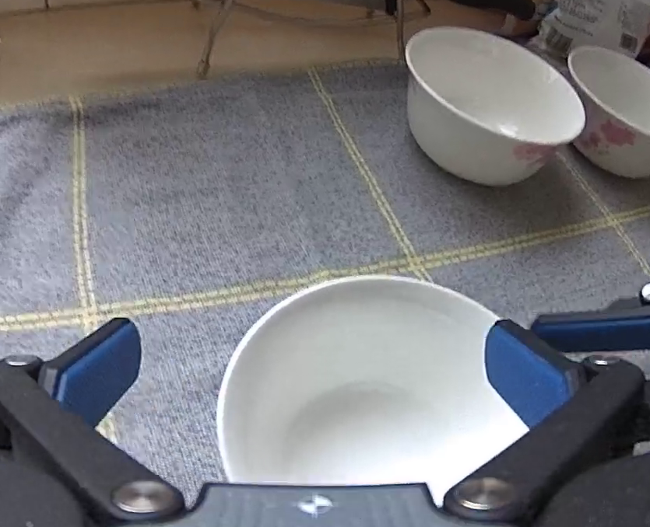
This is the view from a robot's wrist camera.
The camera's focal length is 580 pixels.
**Question:** What is the depth value of the grey checked cloth seen at x=205, y=211? No need to be exact. Say it as you would aloud.
**Answer:** two hundred seventy-six millimetres

**Question:** Estimate the camera's range to the spot at pixel x=41, y=260. No need to be exact. Say it as you would aloud.
**Answer:** two hundred thirty-nine millimetres

**Question:** Distance from the grey checked cloth seen at x=205, y=211 to the spot at pixel x=589, y=55? No need to be exact. Say it as you would aloud.
**Answer:** three hundred one millimetres

